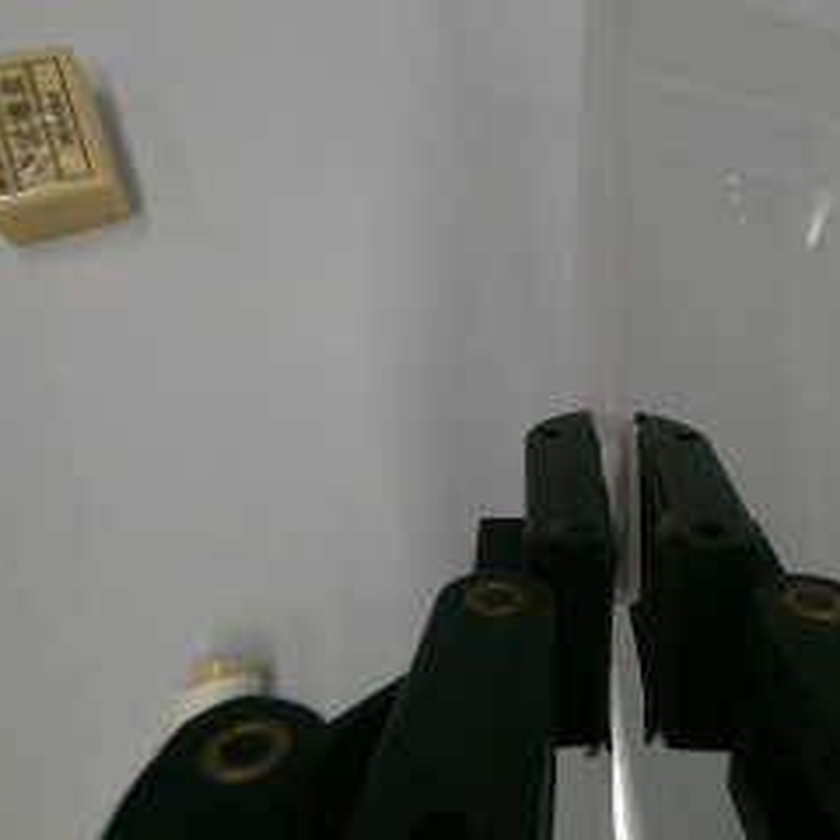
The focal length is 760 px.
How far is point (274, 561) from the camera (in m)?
0.139
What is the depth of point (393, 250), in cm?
16.1
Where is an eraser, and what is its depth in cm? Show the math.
Position in the image: (47, 187)
Opposite edges: (13, 53), (60, 232)
Apparent size = √((60 - 13)² + (232 - 53)²) = 185 px
Real size ≈ 3.6 cm
Distance = focal length × real size / apparent size = 760 × 3.6 / 185 = 14.8 cm
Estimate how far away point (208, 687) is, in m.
0.123
